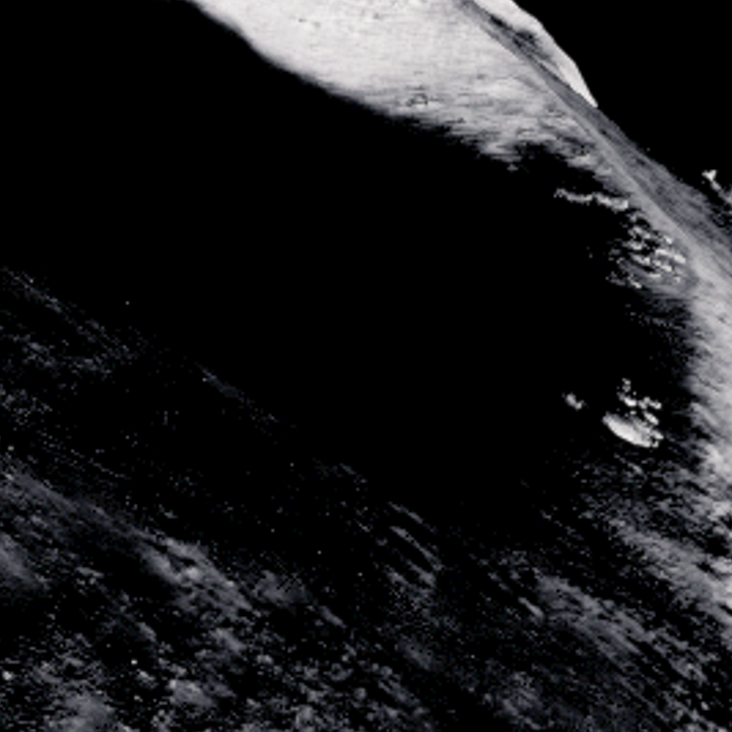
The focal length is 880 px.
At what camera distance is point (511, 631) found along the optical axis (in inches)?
611

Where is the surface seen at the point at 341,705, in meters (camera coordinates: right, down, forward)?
(-0.32, 3.12, 9.33)

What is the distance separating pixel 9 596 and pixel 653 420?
3517 cm

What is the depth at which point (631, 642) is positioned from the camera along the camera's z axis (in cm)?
2071

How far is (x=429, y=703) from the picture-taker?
1114 cm

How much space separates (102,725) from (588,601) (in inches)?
613

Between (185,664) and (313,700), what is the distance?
1.83m

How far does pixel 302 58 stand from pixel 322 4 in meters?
7.74

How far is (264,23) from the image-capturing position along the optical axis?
228ft

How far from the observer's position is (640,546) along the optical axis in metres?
27.7

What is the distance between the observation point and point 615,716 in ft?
54.6

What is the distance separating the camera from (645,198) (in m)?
71.0

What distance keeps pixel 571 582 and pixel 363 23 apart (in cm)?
6380

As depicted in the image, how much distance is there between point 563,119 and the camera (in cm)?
7509

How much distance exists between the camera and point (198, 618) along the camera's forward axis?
26.5 feet

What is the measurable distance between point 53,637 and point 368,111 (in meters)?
65.7

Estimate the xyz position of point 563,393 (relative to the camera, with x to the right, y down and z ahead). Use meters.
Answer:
(7.15, 0.59, 35.08)

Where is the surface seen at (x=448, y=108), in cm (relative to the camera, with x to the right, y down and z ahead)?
(663, -2144, 7061)
